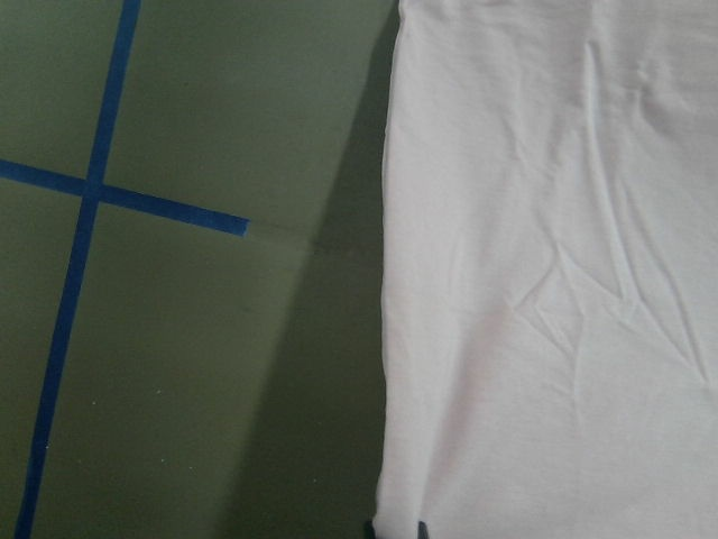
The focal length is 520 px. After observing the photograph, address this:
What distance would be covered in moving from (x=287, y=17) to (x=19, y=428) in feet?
0.930

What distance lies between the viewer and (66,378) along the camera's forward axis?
30.5 centimetres

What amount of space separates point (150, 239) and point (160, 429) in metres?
0.109

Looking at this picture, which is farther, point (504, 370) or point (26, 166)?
point (26, 166)

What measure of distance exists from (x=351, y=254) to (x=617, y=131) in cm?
15.0

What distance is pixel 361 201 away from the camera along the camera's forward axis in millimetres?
283

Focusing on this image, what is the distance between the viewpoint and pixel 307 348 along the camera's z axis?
0.289 meters

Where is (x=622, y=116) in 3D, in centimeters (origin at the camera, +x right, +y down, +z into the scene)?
(13.4, -8.0, 26.5)

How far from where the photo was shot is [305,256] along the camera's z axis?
287 mm

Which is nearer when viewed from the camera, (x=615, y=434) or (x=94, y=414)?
(x=615, y=434)

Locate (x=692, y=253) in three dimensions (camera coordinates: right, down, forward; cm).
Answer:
(16.9, -1.0, 26.5)

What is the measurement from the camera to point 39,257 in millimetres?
302

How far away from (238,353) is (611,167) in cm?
22.2

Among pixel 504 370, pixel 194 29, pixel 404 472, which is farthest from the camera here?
pixel 194 29

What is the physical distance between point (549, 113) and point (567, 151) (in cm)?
2.1

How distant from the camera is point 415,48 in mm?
275

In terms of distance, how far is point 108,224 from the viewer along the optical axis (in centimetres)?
29.7

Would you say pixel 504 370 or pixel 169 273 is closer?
pixel 504 370

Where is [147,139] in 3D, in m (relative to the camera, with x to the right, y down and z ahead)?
(-0.119, -0.074, 0.293)

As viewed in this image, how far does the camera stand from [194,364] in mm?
296

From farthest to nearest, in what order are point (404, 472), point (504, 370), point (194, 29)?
point (194, 29) → point (504, 370) → point (404, 472)

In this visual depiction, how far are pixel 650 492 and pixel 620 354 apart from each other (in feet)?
0.237

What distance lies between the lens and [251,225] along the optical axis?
0.289 meters
